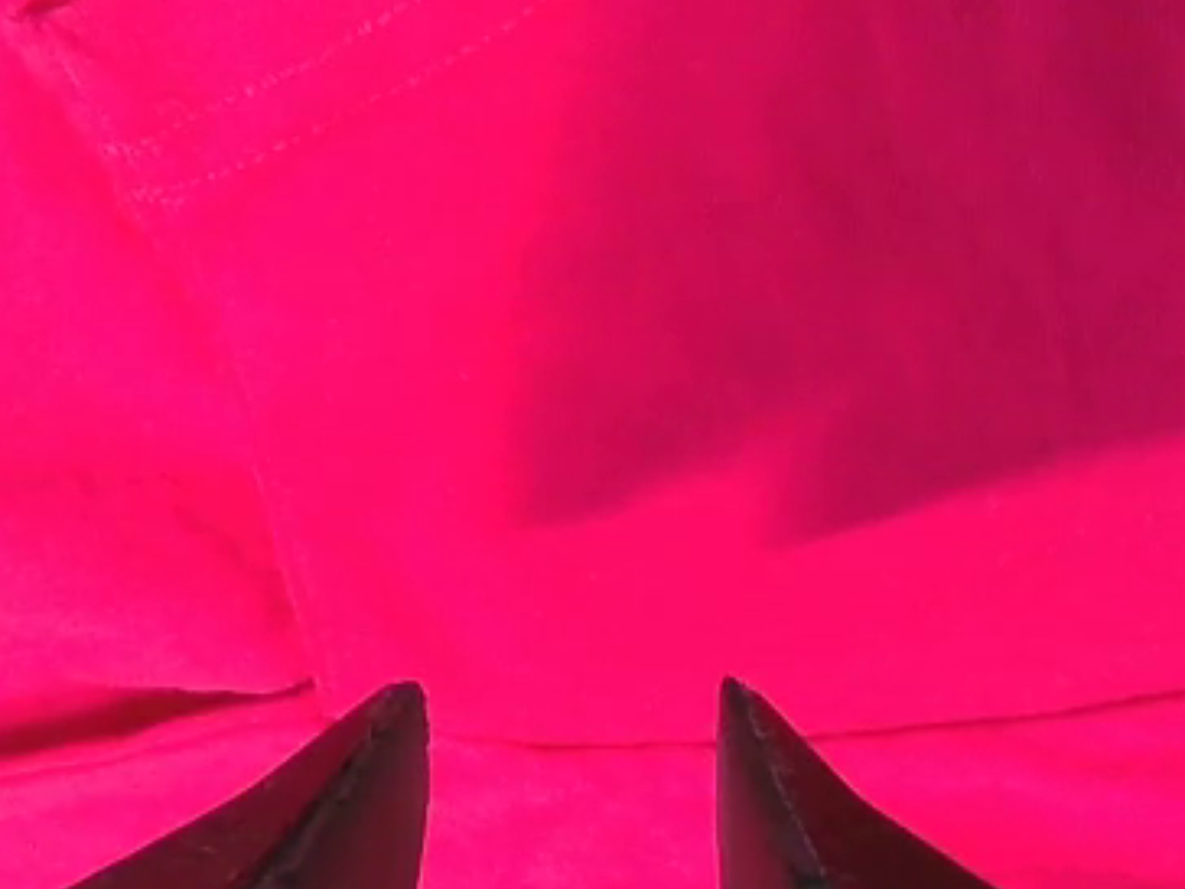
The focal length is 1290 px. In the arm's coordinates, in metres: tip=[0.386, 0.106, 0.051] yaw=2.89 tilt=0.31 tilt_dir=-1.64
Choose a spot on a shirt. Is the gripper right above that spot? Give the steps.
Shirt: pixel (620, 340)
Spot straight below the gripper: (591, 552)
Error right in the image: about 0.004 m
Error up in the image: about 0.032 m
Image right, in the arm's axes = (cos(yaw), sin(yaw)) = (cos(2.89), sin(2.89)) = (-0.969, 0.249)
Image up, in the arm's axes = (-sin(yaw), cos(yaw)) = (-0.249, -0.969)
Move = error right * image right + error up * image up = 0.004 * (-0.969, 0.249) + 0.032 * (-0.249, -0.969) = (-0.012, -0.030) m
Target = tip + move = (0.386, 0.106) + (-0.012, -0.030) = (0.374, 0.076) m
Length of the move = sqrt((-0.012)^2 + (-0.030)^2) = 0.032 m
Lined up (within 0.02 m)? 0.032 >= 0.02, so no
